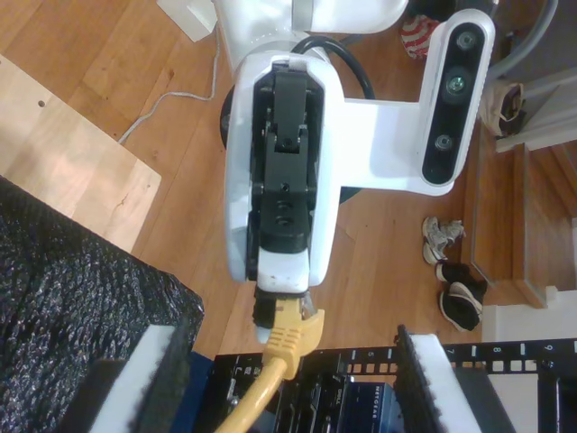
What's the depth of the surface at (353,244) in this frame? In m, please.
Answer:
2.573 meters
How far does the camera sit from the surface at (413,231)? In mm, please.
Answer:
3050 millimeters
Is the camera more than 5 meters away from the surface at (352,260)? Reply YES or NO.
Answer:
NO
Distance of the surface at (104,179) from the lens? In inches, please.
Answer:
28.4 inches
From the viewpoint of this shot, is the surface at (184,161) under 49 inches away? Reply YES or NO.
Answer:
NO
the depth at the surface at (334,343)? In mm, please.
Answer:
2333 millimeters
